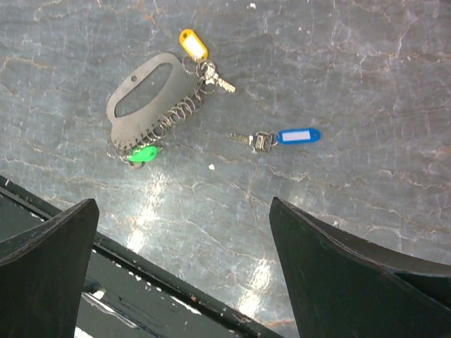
> Suppose a fan blew on the green tag at x=143, y=154 from the side that faces away from the centre of the picture. Which way would it get pushed, right or left?
(a) right (b) left
(a)
> When the blue tag at x=290, y=136 and the green tag at x=143, y=154 are slid together sideways, which edge of the green tag at x=143, y=154 makes contact, right or left?
(a) right (b) left
(a)
> With the camera held level facing north, which way from centre lies the grey metal tag at x=137, y=123, east or west?
(a) west (b) east
(a)
> If the photo is revealed on screen with an upward wipe, which of the grey metal tag at x=137, y=123 or the yellow tag at x=191, y=42 shows up first?
(a) the yellow tag (b) the grey metal tag
(b)
> Were the yellow tag at x=191, y=42 swapped with the blue tag at x=290, y=136, would the yellow tag at x=191, y=42 move toward the left side of the frame?
(a) yes (b) no
(b)
